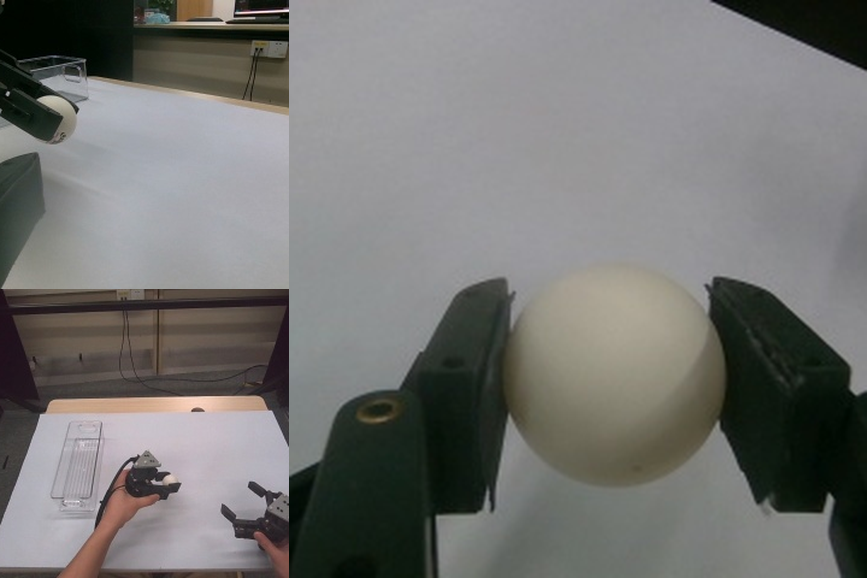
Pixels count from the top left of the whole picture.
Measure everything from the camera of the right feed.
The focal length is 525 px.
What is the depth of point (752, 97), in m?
0.323
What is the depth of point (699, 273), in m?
0.219
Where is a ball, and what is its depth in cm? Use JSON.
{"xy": [615, 371], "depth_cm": 7.0}
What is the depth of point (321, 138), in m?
0.223
